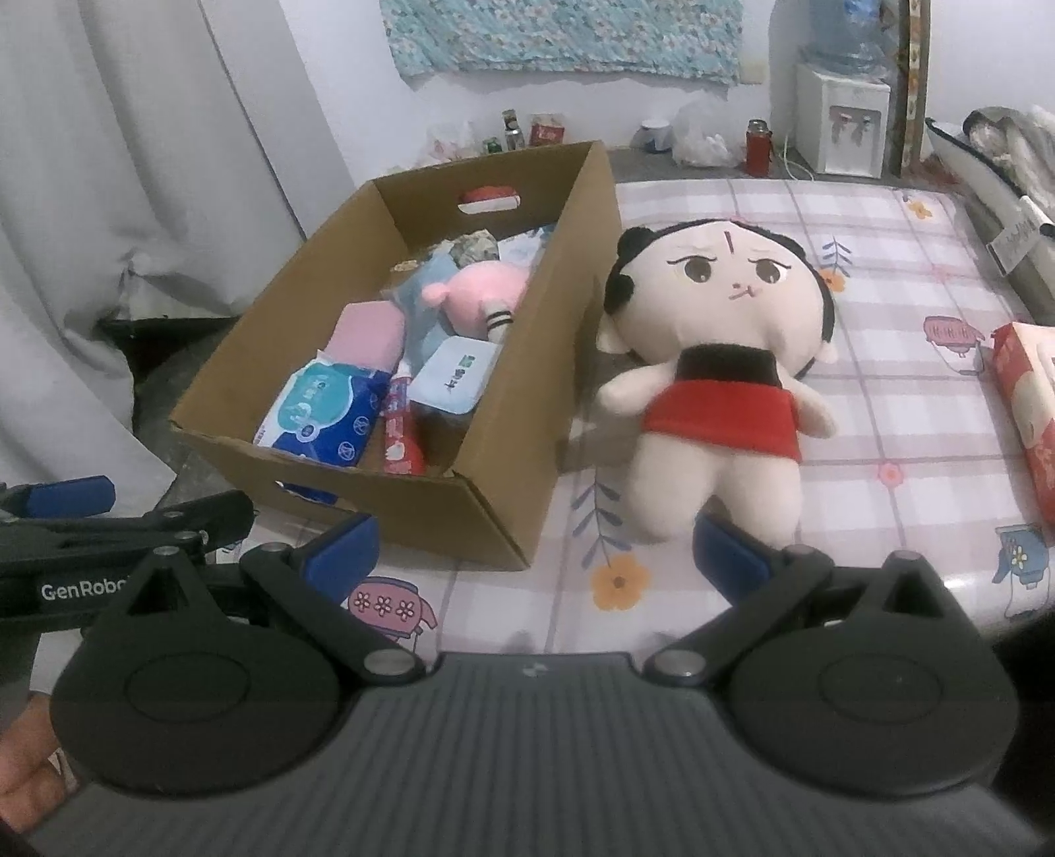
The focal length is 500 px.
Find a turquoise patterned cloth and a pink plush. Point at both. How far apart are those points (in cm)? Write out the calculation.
Turquoise patterned cloth: pixel (690, 39), depth ≈ 127.8 cm
Pink plush: pixel (481, 284), depth ≈ 43.5 cm
Difference across the image ≈ 127.7 cm
Depth difference = 127.8 - 43.5 = 84.3 cm
Distance = √(difference across the image² + depth difference²) = √(127.7² + 84.3²) = 153.0 cm
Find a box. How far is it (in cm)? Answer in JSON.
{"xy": [481, 501], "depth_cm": 26.3}
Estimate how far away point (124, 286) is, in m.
1.07
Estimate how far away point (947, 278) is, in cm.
37.7
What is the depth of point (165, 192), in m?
0.99
